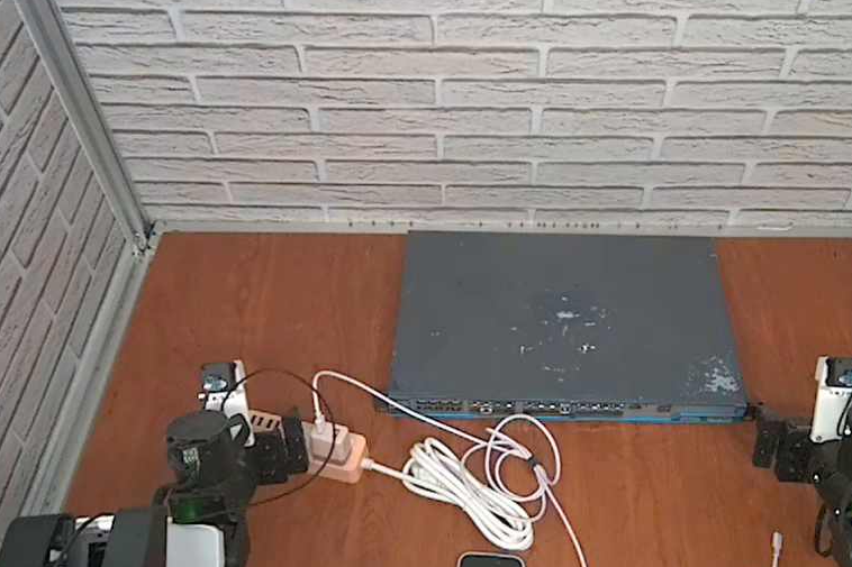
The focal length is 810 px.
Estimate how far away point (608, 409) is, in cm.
101.8
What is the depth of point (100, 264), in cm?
117.5
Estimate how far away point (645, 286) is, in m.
1.114
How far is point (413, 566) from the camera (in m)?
0.906
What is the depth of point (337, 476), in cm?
95.0
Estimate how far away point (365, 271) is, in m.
1.187
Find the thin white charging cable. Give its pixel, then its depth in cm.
(543, 494), 95.1 cm
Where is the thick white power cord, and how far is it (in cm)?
(432, 467), 93.3 cm
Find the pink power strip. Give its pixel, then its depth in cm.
(349, 471), 95.0 cm
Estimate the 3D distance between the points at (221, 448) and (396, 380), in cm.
29.0
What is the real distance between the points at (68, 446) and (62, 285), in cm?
20.9
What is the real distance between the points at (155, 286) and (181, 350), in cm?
14.2
